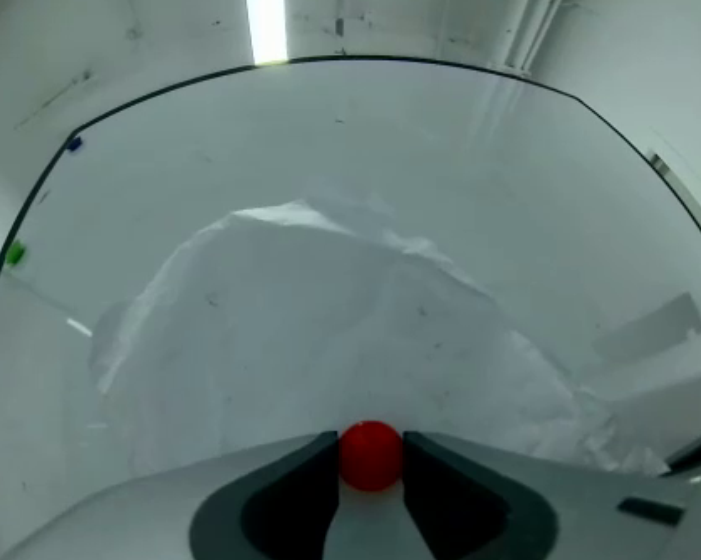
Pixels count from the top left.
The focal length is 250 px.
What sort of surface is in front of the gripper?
A smooth, pale whiteboard-like surface with a dark edge
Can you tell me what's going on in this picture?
A gripper with dark jaws holds a round red object in front of a pale surface with a crinkled, whitish sheet on it and a dark line curving across the top.
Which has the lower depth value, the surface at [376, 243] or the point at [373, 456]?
point at [373, 456]
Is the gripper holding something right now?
Yes, there is something held between its two jaws.
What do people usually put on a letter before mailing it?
A postage stamp
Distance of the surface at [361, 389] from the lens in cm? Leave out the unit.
11
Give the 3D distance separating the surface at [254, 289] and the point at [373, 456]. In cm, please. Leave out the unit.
10
